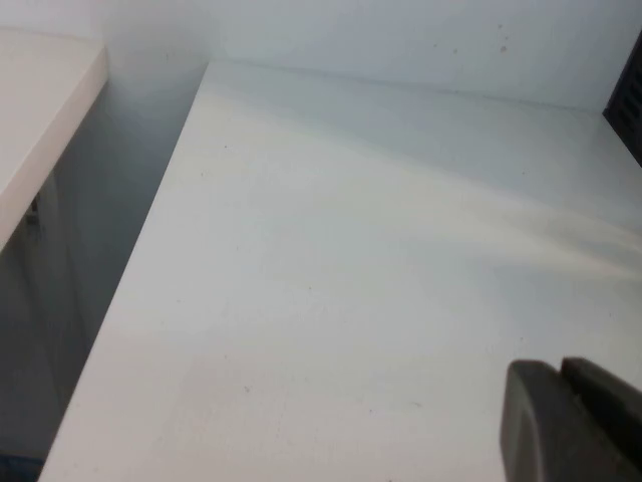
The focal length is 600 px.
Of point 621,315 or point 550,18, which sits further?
point 550,18

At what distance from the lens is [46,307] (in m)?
0.62

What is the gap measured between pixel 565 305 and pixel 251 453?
0.22 m

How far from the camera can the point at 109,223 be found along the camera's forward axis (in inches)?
27.40

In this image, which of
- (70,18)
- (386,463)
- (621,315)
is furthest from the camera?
(70,18)

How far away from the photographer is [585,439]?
82 millimetres

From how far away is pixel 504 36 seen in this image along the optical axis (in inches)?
22.00

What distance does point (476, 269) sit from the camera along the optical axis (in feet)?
1.29

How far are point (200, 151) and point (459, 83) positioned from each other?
0.28 meters

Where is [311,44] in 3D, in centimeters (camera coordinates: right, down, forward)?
(-0.5, -18.9, 56.2)

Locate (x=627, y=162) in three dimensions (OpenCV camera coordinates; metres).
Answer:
(0.273, -0.077, 0.538)

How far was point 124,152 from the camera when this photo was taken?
2.078 feet

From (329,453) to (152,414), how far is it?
0.08 metres

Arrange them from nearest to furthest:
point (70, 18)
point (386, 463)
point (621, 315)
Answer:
point (386, 463) → point (621, 315) → point (70, 18)

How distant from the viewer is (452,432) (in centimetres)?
29.3

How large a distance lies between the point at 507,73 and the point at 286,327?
385mm

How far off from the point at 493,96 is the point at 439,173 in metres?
0.17

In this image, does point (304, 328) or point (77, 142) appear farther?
point (77, 142)

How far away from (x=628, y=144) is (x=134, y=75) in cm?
46.5

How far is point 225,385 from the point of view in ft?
0.96

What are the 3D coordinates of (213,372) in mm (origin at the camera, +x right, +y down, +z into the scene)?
(-51, 60, 298)

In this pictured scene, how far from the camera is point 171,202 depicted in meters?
0.40

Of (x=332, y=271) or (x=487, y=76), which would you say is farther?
(x=487, y=76)
